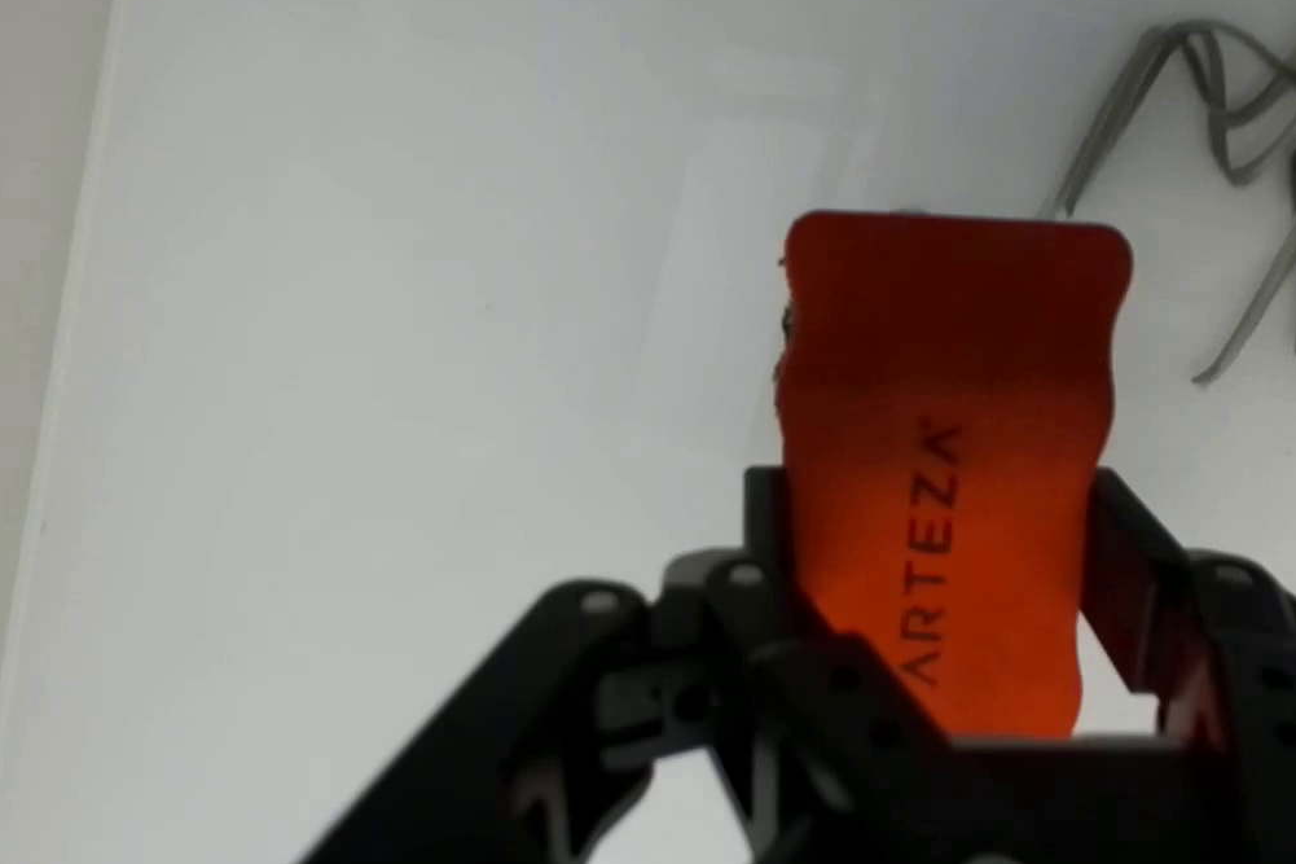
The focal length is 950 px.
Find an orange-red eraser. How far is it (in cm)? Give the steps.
Pixel: (952, 337)
Opposite edges: (784, 464), (1090, 485)
Apparent span = √((1090 - 784)² + (485 - 464)²) = 307 px
Actual span ≈ 4.9 cm
Distance = focal length × actual span / apparent span = 950 × 4.9 / 307 = 15.2 cm
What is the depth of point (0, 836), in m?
0.339
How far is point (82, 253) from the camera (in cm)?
30.0
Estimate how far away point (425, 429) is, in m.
0.275
